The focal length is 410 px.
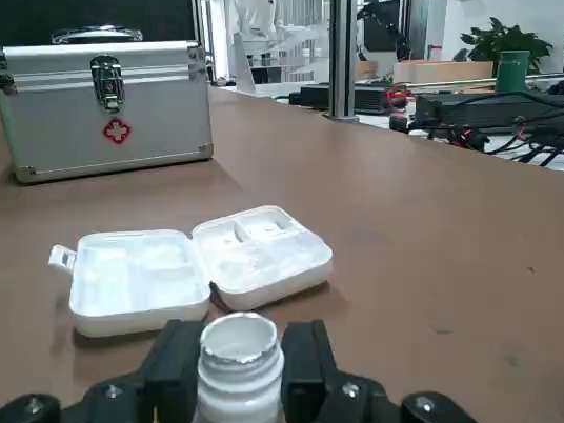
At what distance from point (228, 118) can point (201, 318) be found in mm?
759

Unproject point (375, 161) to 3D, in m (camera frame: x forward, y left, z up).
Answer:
(0.543, -0.123, 0.066)

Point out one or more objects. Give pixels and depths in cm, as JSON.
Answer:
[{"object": "medicine bottle", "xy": [238, 382], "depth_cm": 12.3}, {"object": "aluminium first-aid case", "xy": [101, 103], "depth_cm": 48.7}, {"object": "medicine box", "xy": [196, 265], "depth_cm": 26.5}]

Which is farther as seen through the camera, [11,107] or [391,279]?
[11,107]

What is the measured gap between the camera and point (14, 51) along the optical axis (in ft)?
1.441

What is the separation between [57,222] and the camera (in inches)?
14.89

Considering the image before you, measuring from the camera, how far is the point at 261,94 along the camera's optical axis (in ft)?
4.836

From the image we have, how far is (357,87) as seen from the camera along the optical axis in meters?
0.977

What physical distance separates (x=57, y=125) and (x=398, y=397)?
473 mm

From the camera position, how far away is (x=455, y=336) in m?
0.216

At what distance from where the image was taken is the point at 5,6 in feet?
4.593

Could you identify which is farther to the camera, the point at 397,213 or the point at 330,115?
the point at 330,115

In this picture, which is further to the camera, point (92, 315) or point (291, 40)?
point (291, 40)

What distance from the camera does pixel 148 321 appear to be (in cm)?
21.3

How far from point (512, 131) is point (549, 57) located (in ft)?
11.210

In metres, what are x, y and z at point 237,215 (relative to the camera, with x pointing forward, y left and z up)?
(0.330, 0.036, -0.003)

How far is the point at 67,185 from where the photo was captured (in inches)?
19.28

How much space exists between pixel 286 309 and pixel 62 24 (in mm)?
1670
